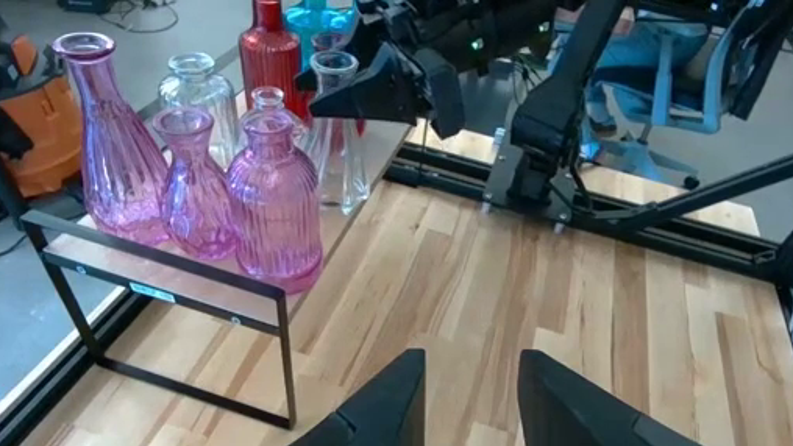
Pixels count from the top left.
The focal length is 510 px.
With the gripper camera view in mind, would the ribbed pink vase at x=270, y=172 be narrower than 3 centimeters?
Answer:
no
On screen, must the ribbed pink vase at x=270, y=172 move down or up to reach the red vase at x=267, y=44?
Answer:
up
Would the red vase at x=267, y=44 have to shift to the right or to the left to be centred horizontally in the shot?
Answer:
right
